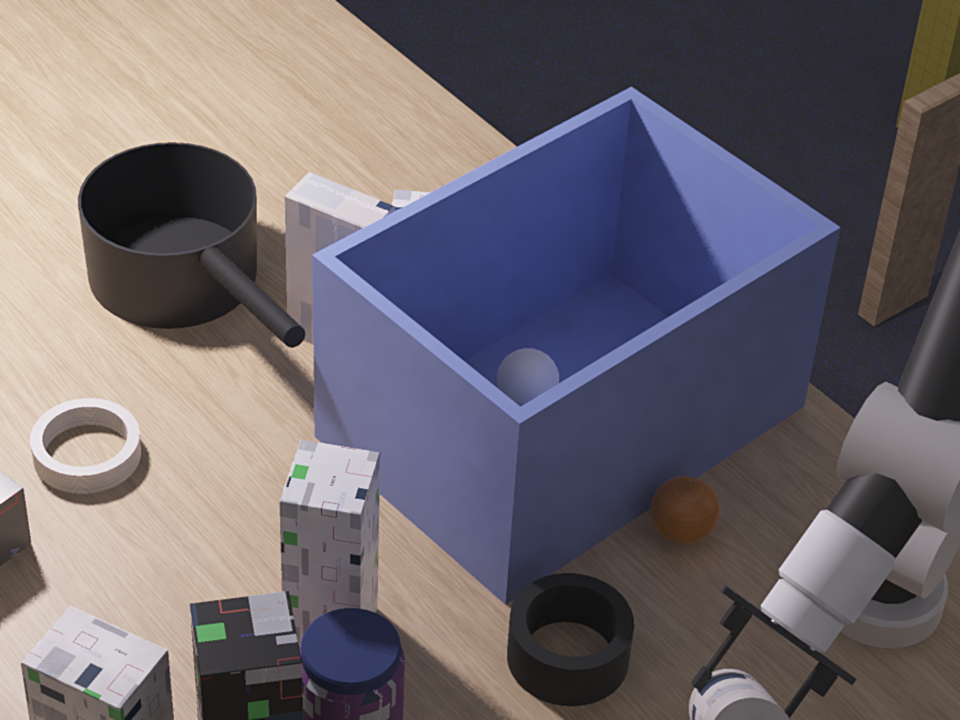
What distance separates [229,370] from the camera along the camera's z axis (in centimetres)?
210.8

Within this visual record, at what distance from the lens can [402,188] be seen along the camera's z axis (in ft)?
7.591

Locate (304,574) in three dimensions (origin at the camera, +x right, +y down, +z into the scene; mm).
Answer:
(-140, 171, 1784)

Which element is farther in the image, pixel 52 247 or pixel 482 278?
pixel 52 247

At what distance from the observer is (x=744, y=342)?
1950mm

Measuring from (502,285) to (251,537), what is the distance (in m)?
0.346

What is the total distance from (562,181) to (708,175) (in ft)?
0.446

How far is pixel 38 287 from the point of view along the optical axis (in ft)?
7.152

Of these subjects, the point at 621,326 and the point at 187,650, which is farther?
the point at 621,326

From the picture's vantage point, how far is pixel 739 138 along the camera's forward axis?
3784mm

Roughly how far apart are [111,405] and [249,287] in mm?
165

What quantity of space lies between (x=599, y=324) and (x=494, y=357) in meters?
0.114

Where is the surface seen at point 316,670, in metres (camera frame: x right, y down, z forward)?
(-0.124, 0.236, 1.703)

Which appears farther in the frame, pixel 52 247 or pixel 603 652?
pixel 52 247

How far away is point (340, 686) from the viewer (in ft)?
5.567

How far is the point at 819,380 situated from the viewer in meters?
3.363

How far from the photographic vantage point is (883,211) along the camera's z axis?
332.1 centimetres

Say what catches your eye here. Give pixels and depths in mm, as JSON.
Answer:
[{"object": "bottle", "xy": [733, 699], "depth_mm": 1547}]
